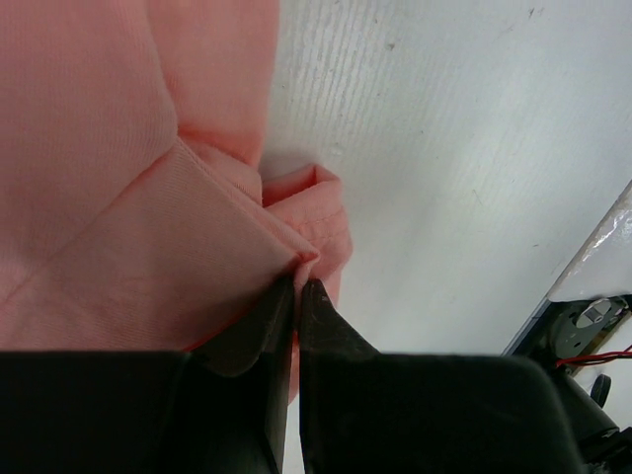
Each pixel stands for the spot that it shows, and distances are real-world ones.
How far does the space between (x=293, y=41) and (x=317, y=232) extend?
6.9cm

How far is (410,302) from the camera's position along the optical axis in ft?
0.717

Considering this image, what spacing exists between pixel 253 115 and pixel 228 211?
0.112ft

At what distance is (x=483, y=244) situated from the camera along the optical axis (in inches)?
8.15

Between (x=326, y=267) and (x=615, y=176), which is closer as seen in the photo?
(x=326, y=267)

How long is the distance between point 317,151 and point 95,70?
2.90 inches

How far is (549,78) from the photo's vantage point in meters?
0.154

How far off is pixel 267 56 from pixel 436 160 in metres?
0.083

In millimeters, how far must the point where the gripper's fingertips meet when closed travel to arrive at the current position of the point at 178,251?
46

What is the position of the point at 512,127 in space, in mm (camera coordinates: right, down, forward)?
(85, -49, 164)

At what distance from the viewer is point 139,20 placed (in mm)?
105

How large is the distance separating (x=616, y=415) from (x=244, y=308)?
22.44 inches

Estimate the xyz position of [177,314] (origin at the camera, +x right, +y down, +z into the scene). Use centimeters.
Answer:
(-5.3, 2.8, 15.2)

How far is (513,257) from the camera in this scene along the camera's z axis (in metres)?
0.223

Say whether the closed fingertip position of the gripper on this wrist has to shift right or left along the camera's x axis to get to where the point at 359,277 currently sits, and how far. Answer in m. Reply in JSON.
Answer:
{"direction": "right", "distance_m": 0.029}

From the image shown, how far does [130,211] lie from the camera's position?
0.132 metres

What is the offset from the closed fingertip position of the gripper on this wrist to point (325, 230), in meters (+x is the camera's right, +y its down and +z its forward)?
(0.011, -0.022, 0.009)

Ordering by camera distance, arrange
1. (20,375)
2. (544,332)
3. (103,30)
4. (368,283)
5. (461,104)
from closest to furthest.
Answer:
(20,375) < (103,30) < (461,104) < (368,283) < (544,332)

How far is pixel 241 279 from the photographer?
147 mm

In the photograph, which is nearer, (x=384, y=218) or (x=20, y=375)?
(x=20, y=375)

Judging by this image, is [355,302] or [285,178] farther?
[355,302]

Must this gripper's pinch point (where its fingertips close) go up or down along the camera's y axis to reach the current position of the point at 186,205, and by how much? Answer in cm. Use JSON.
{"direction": "up", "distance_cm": 3.0}

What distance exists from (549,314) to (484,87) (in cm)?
21.6

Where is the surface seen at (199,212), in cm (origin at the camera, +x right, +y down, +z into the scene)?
(-3.9, -1.1, 13.5)

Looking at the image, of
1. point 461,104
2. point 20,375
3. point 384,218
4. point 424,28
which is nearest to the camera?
point 20,375

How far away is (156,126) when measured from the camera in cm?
12.1

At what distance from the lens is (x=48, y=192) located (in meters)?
0.123
